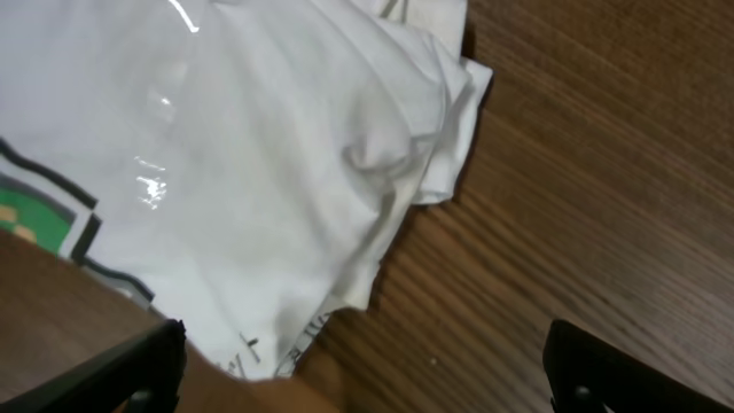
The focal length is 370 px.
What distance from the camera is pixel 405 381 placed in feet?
0.562

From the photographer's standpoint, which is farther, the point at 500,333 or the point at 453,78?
the point at 500,333

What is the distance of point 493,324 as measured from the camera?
0.158 meters

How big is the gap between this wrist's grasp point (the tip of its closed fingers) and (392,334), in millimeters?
78

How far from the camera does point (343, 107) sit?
12.7cm

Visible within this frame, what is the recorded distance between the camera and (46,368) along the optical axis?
0.207 metres

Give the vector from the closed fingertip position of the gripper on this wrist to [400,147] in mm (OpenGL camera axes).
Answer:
(12, 55, -35)

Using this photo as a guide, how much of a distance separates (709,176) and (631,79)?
4.5 cm

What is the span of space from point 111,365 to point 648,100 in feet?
0.573

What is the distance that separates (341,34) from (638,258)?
13.9 cm

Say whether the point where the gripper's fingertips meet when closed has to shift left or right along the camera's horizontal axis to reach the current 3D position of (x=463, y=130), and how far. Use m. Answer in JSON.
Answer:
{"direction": "right", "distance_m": 0.036}

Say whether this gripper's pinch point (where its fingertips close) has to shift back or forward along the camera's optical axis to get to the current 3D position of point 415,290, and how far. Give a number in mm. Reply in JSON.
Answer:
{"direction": "forward", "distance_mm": 67}

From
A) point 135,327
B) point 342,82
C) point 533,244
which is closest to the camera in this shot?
point 342,82

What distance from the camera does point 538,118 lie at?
0.459ft

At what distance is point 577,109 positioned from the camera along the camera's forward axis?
137 millimetres

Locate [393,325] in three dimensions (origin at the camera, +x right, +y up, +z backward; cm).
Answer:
(1.2, -5.3, -16.7)

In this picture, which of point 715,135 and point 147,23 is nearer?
point 715,135

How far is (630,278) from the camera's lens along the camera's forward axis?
143mm

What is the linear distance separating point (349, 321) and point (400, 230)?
0.050 metres

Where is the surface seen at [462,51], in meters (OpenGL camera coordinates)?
(0.036, 0.059, -0.141)

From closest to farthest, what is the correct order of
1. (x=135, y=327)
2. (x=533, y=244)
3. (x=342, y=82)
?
1. (x=342, y=82)
2. (x=533, y=244)
3. (x=135, y=327)

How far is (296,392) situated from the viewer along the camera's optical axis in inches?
7.24

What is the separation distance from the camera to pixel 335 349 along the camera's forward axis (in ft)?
0.575

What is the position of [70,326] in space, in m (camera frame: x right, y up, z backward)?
(-0.160, -0.064, -0.198)

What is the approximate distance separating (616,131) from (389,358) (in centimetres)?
13.2

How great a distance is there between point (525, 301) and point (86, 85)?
0.697ft
